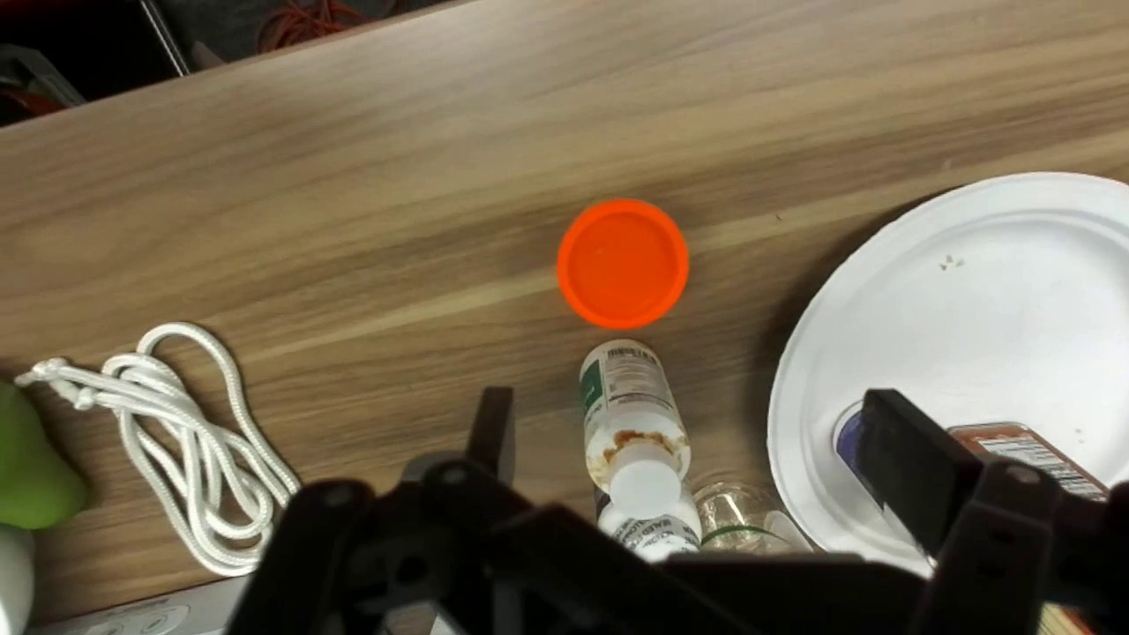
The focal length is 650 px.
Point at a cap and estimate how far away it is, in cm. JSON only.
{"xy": [621, 257], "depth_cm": 25.1}
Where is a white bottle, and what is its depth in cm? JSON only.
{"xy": [637, 444], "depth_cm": 24.3}
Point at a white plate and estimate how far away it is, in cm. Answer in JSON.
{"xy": [966, 314], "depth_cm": 31.4}
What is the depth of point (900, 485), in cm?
14.0
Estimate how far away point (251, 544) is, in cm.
35.7
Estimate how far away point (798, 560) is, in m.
0.096
